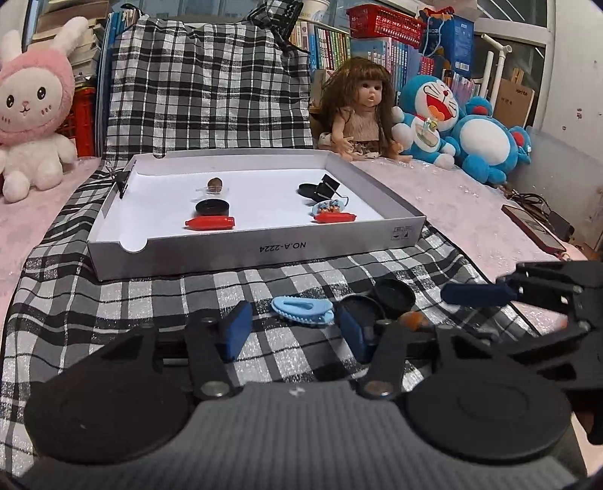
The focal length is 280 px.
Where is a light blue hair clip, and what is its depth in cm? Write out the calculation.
Position in the image: (303, 309)
Endpoints: (301, 324), (303, 297)
Size in the image = sqrt((303 - 301)^2 + (324 - 297)^2) = 27 px
True size: about 1.7 cm
Depth = focal length * true size / size in the image = 280 * 1.7 / 27 = 17.6 cm
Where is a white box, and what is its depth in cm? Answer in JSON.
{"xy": [260, 247], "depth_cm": 20.7}
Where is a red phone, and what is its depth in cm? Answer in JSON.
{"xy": [535, 228], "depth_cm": 38.7}
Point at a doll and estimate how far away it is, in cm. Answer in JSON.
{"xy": [361, 109], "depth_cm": 53.0}
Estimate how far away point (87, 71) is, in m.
0.32
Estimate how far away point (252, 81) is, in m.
0.47
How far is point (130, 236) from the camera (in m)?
0.22
